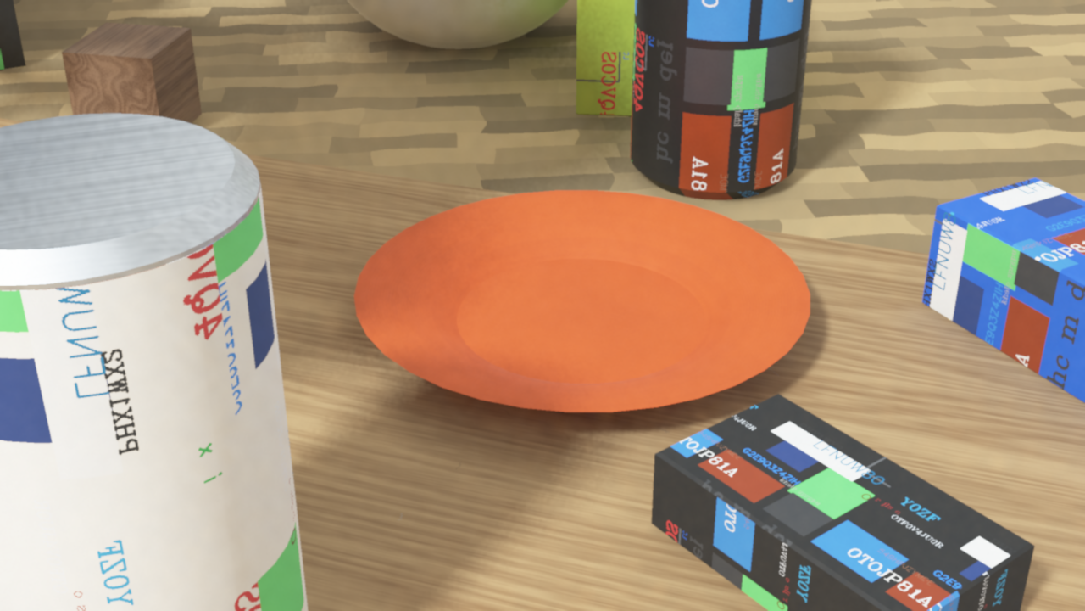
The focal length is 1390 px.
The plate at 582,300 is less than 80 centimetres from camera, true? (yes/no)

Yes

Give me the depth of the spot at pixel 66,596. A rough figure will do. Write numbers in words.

Twenty-five centimetres

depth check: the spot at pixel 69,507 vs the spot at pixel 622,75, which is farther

The spot at pixel 622,75

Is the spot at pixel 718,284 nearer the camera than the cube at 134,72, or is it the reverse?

The spot at pixel 718,284

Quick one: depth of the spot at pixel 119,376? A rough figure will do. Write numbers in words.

Twenty-three centimetres

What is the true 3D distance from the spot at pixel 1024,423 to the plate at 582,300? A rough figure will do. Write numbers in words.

Fourteen centimetres

